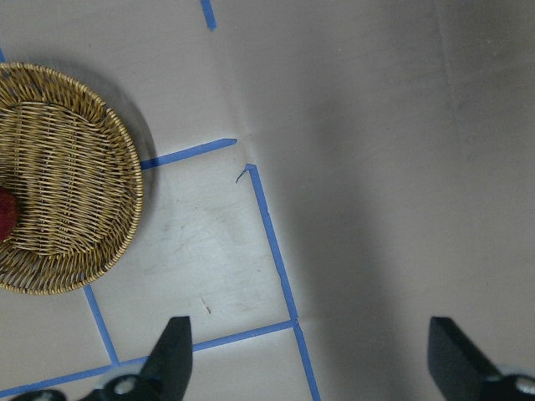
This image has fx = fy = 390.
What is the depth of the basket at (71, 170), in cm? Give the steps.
Actual size ≈ 22.3 cm
Edge pixels: (71, 78), (71, 289)
Apparent size = 289 - 78 = 211 px
Distance = focal length * actual size / apparent size = 390 * 22.3 / 211 = 41.2 cm
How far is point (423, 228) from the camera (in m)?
0.463
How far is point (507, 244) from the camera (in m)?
0.477
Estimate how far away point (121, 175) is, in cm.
43.3
